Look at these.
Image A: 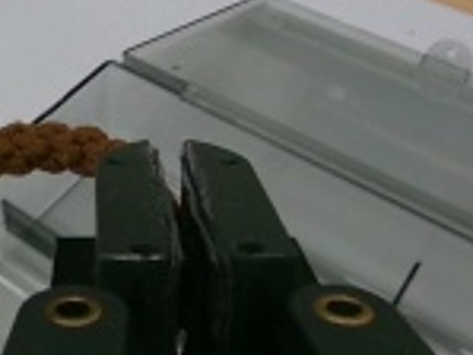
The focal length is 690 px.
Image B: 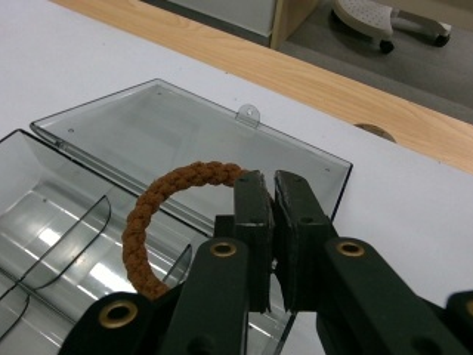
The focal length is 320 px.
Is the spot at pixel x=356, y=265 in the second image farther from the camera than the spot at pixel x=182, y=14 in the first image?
No
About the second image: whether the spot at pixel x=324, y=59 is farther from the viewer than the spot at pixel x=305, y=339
Yes
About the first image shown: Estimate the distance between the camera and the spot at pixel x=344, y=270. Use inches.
Around 9 inches
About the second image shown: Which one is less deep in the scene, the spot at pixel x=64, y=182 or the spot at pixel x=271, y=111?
The spot at pixel x=64, y=182
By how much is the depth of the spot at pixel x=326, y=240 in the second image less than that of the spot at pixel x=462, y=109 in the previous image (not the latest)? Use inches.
9 inches
